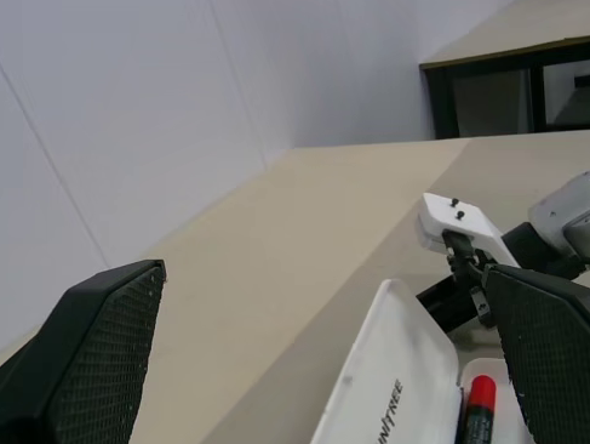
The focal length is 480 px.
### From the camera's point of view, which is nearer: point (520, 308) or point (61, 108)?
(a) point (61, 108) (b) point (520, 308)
b

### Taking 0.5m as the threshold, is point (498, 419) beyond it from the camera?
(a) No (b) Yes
a

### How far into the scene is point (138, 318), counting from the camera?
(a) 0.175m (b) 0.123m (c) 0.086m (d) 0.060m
c

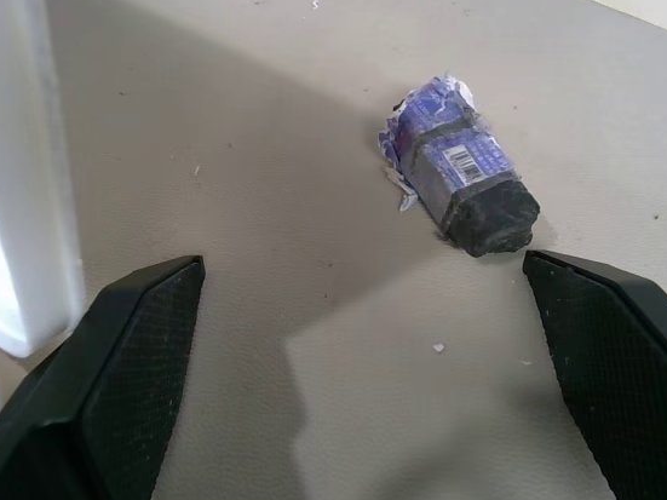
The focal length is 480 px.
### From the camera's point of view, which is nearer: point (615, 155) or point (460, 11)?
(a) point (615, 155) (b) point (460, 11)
a

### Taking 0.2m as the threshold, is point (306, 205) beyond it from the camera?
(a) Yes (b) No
b

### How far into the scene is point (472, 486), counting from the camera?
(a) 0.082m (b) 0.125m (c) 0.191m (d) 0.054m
a

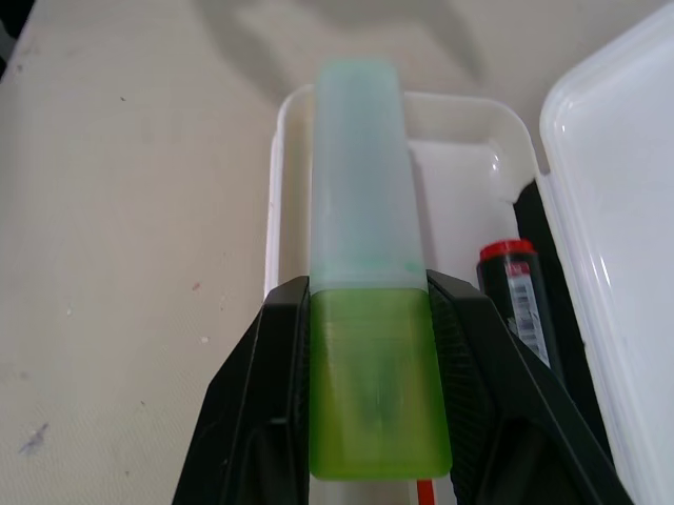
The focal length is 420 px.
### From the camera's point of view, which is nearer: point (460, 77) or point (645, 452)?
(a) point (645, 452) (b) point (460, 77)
a

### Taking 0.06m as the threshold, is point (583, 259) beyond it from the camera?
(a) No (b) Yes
b

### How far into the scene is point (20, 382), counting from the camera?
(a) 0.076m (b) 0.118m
b

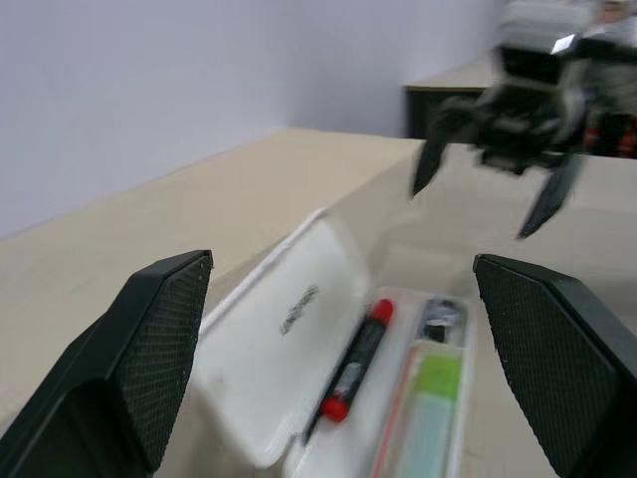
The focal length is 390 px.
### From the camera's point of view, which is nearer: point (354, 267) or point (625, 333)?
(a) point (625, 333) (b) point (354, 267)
a

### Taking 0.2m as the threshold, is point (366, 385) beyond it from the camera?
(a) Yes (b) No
a

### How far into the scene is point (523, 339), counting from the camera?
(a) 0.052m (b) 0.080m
b

